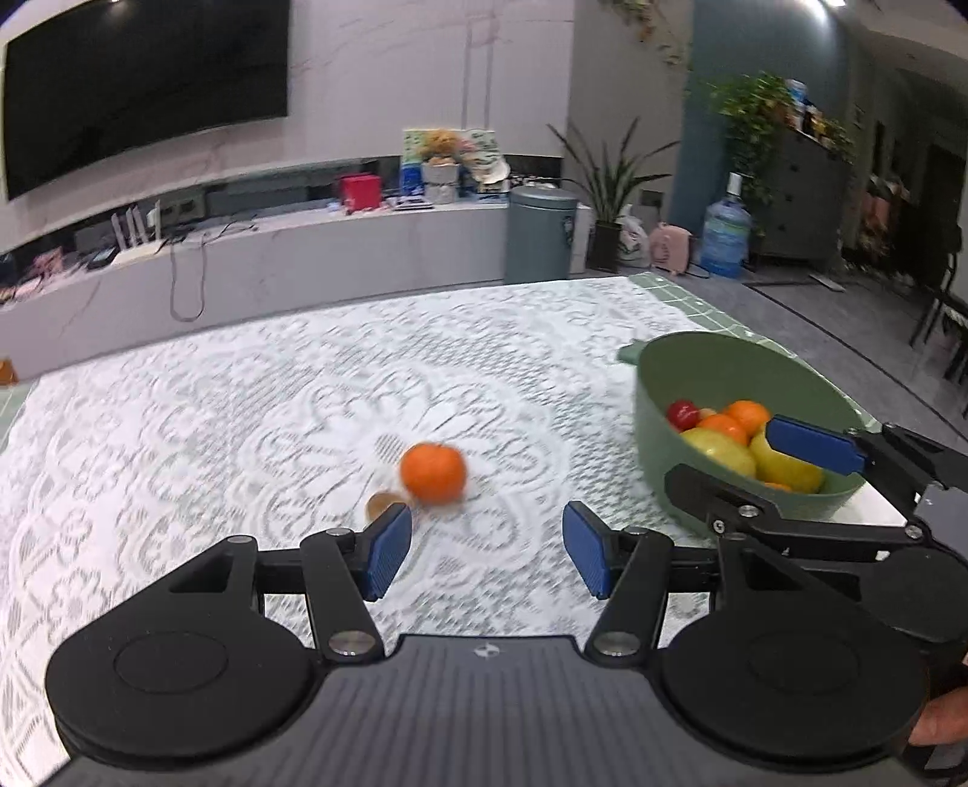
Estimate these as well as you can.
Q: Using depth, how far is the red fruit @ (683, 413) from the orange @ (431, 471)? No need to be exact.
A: They're about 21 cm apart.
